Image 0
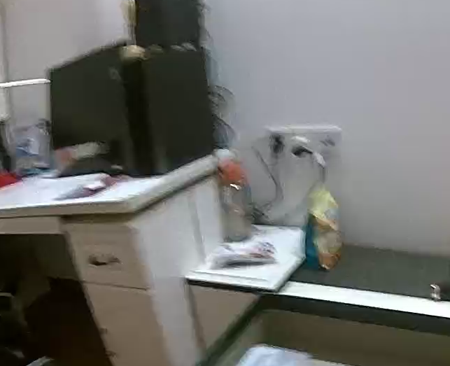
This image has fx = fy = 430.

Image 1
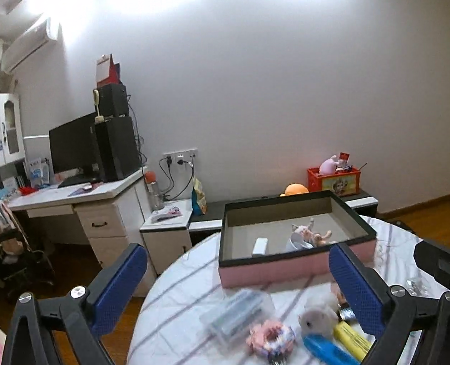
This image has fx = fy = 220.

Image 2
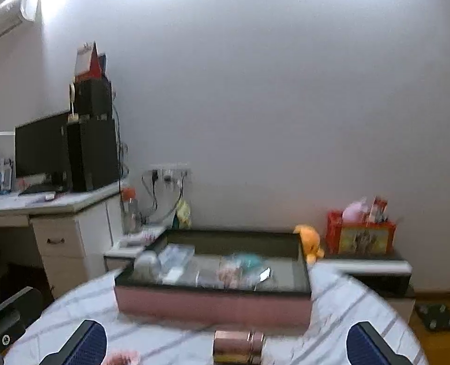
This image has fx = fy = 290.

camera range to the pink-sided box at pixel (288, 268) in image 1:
0.33 m
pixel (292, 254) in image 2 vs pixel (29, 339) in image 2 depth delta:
0.25 m
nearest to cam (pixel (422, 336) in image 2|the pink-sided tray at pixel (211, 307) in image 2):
the pink-sided tray at pixel (211, 307) in image 2
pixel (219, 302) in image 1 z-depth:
0.31 m
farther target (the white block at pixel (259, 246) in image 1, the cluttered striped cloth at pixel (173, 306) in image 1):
the white block
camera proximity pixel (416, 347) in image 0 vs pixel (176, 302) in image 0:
pixel (416, 347) in image 0
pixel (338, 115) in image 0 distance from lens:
1.29 m
